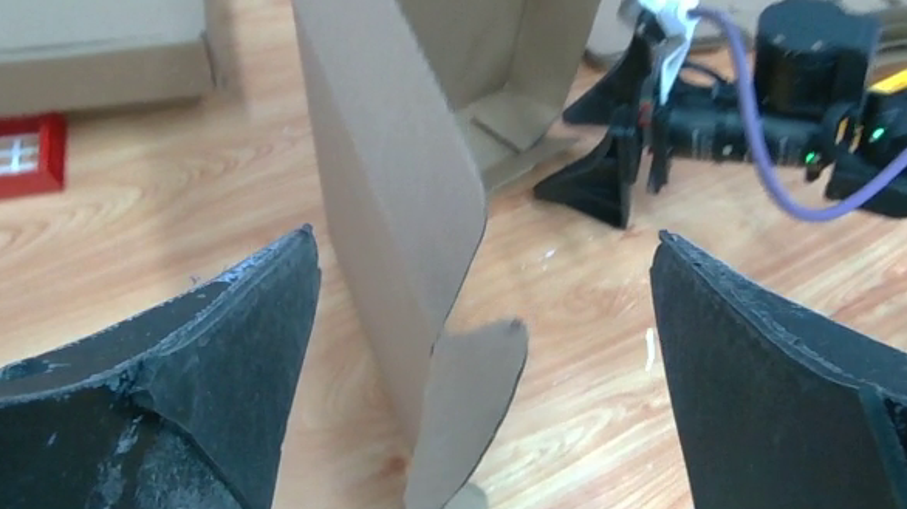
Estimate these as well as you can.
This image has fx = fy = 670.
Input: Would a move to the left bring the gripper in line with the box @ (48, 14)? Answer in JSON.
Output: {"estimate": true}
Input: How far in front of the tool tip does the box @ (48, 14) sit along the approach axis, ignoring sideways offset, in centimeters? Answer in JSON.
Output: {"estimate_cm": 26.7}
